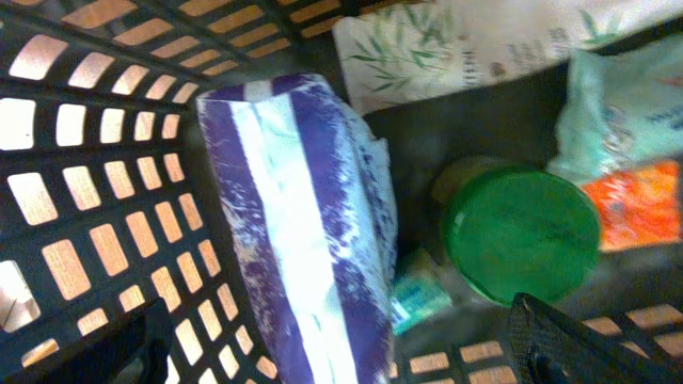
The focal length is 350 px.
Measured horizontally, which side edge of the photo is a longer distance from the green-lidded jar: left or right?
left
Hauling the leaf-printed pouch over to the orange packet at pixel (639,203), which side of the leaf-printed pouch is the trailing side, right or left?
left
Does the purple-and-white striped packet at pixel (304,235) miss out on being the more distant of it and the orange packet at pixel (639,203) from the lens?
yes
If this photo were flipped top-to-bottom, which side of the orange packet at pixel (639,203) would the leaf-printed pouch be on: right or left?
left
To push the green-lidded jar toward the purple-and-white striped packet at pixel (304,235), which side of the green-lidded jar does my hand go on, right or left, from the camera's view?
right
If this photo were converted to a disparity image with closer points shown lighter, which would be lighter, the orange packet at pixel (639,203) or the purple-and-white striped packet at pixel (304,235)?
the purple-and-white striped packet
